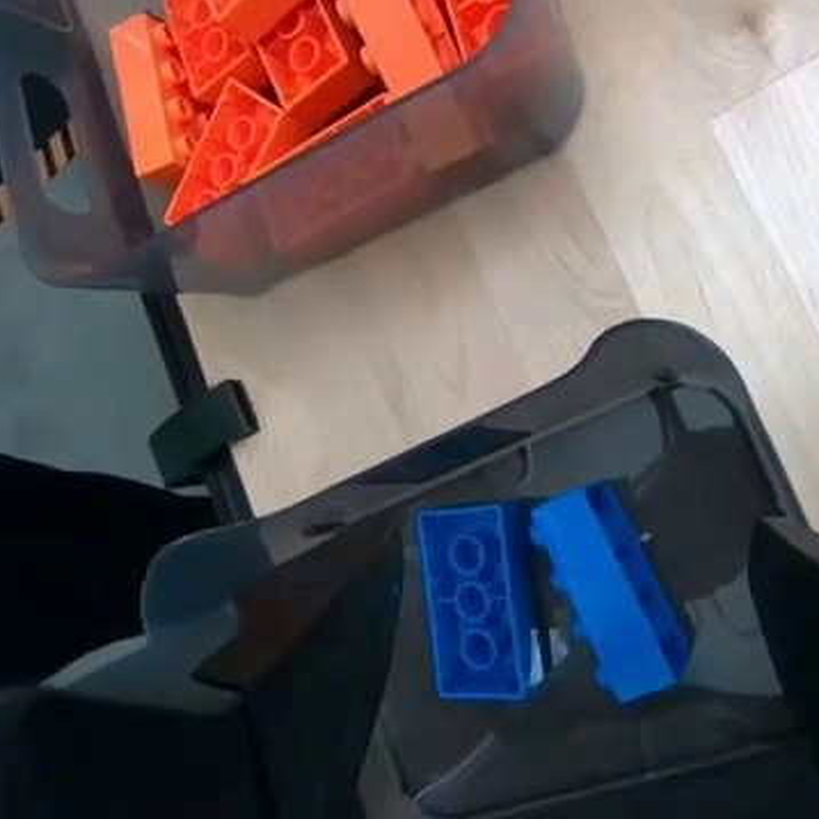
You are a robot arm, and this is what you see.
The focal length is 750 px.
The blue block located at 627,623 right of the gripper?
Yes.

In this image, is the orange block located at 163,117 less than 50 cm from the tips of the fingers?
Yes.

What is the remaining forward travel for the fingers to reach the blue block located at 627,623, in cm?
Roughly 8.9 cm.

